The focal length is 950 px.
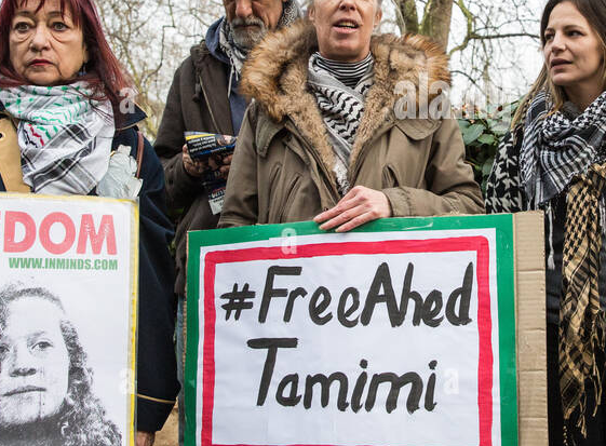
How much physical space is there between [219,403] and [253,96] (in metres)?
0.94

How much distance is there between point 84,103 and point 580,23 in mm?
1552

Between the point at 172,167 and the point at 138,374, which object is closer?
the point at 138,374

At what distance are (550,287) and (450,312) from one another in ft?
1.82

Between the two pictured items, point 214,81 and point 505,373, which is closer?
point 505,373

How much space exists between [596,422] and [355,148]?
43.3 inches

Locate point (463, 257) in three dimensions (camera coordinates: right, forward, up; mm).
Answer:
(423, 2476, -92)

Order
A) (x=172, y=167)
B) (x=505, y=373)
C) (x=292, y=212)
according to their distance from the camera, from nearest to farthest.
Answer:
(x=505, y=373)
(x=292, y=212)
(x=172, y=167)

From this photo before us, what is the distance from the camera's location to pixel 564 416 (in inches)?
110

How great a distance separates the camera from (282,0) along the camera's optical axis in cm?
376

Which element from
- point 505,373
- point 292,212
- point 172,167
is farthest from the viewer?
point 172,167

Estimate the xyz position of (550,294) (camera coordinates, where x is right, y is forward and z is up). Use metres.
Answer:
(0.76, 2.88, -0.22)

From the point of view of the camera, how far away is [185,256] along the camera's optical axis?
3.46 m

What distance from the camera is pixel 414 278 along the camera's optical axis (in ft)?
8.29

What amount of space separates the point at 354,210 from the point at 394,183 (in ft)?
0.90

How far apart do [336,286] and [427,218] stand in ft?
1.02

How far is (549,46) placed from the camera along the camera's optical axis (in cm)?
301

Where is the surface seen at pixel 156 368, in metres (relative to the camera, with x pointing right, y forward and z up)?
(-0.42, 2.92, -0.42)

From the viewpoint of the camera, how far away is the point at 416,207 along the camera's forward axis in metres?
2.70

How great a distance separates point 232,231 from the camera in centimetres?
277

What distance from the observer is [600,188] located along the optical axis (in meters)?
2.81

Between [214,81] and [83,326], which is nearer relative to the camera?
[83,326]

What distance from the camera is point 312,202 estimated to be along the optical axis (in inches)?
113
